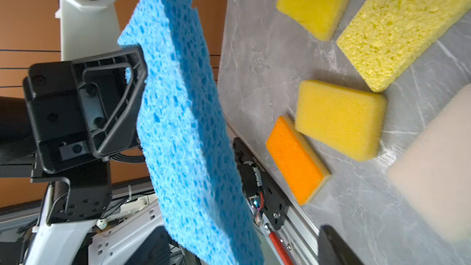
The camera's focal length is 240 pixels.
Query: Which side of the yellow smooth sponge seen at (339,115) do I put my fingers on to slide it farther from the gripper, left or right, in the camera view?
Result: left
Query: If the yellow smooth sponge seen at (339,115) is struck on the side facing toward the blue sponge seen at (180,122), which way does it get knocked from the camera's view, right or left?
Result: right
